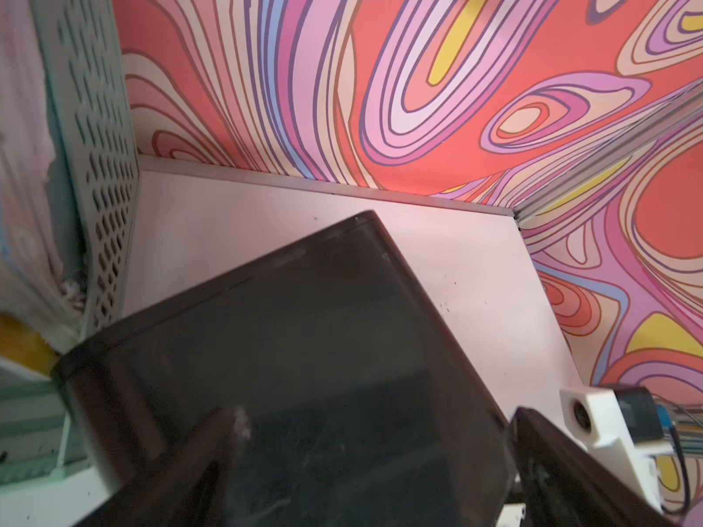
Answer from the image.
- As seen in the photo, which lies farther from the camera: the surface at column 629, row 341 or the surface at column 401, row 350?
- the surface at column 629, row 341
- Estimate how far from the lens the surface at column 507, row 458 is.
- 19.2 centimeters
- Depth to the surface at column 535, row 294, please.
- 58.8 centimeters
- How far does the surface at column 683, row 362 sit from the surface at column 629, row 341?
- 7.6 centimeters
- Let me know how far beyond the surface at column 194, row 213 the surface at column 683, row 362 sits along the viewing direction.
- 12.7 centimeters
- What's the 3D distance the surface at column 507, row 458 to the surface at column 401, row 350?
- 10.2 centimeters
